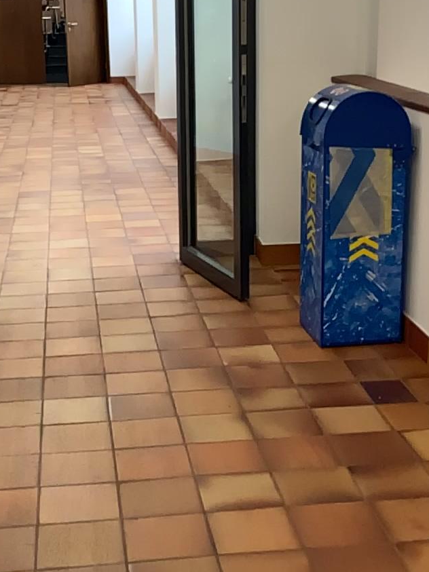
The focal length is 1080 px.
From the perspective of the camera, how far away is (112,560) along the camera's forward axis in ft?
9.65

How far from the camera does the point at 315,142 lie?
464 cm

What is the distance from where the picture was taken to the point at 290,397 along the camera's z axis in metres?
4.10

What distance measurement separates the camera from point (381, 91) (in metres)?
4.57

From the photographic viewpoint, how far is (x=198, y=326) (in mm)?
4907

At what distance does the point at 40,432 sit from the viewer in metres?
3.76

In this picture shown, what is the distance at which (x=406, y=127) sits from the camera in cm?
443

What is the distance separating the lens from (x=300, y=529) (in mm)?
3097
